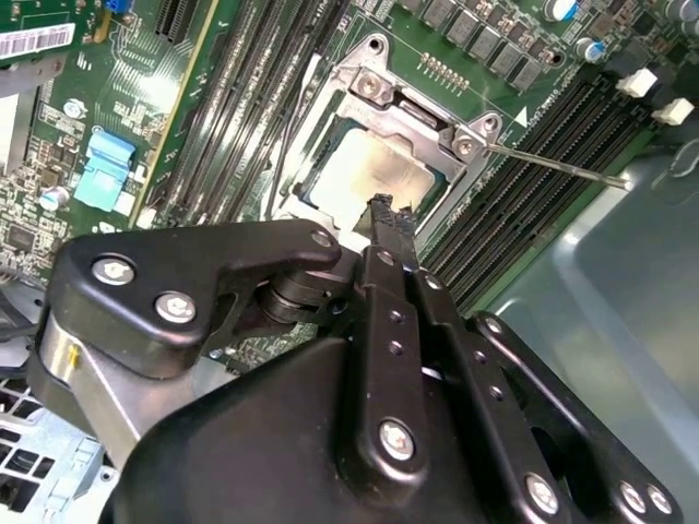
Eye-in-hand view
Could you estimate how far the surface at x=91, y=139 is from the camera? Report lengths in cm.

approx. 17.7 centimetres

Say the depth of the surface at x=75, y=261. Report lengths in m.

approx. 0.068 metres

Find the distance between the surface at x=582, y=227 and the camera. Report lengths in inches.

approx. 7.8 inches

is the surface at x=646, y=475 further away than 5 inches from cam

no

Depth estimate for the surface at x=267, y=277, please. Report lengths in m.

approx. 0.108 metres

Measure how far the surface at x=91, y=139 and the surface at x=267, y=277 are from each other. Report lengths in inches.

approx. 4.8 inches

